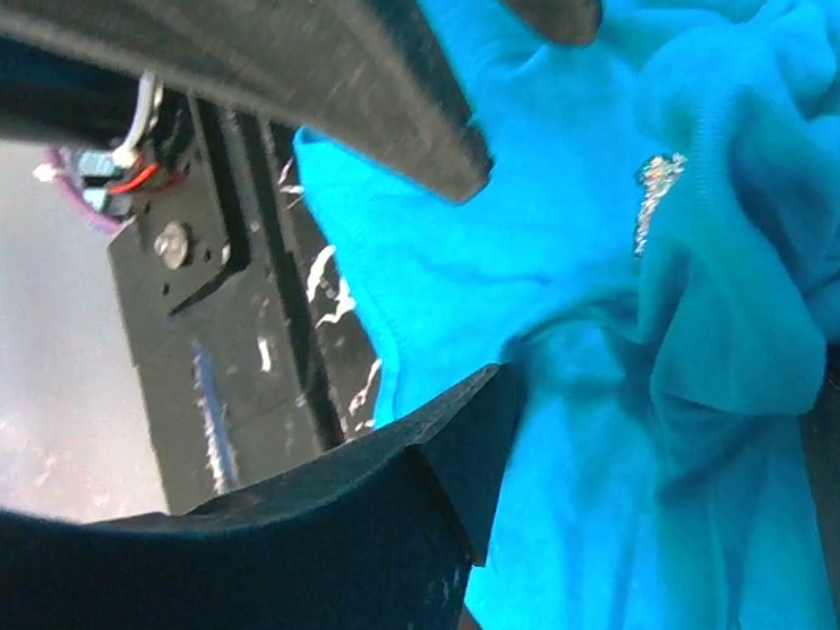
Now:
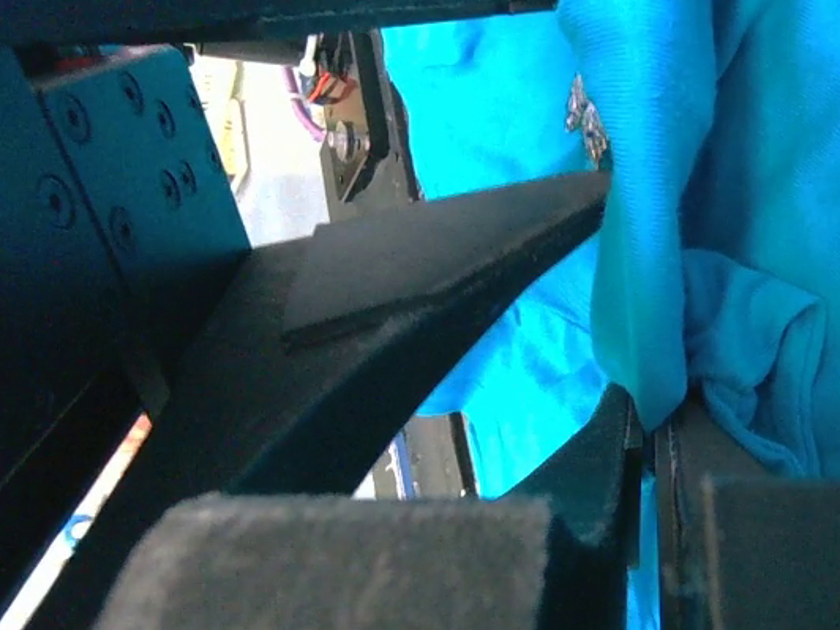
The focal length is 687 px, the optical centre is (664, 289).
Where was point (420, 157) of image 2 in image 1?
[359, 296]
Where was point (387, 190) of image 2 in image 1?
[243, 307]
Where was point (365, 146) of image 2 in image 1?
[222, 257]
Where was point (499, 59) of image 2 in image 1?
[489, 214]
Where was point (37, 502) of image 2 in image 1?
out of view
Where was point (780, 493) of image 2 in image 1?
on the gripper
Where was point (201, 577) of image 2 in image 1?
on the gripper
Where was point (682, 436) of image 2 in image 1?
on the gripper
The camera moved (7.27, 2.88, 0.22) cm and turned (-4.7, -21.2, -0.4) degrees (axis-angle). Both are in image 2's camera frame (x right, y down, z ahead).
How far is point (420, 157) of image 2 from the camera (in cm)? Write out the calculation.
Same point in image 1: (359, 296)
Lens distortion: small
With the camera's turn undone = (359, 296) rotated by (4.7, 21.2, 0.4) degrees = (631, 240)
Disparity in x = 631 - 420 = 211 px
Pixels from centre = 631 - 664 = -33 px
Depth = (focal length × move right - pixels from centre × move ahead) / disparity = (687 × 7.27 - (-33) × 0.22) / 211 = (4994.49 - (-7.26)) / 211 = 5001.75 / 211 = 23.7 cm
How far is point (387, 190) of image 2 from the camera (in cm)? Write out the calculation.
Same point in image 1: (243, 307)
Lens distortion: small
With the camera's turn undone = (243, 307) rotated by (4.7, 21.2, 0.4) degrees = (539, 250)
Disparity in x = 539 - 387 = 152 px
Pixels from centre = 539 - 664 = -125 px
Depth = (focal length × move right - pixels from centre × move ahead) / disparity = (687 × 7.27 - (-125) × 0.22) / 152 = (4994.49 - (-27.5)) / 152 = 5021.99 / 152 = 33.0 cm
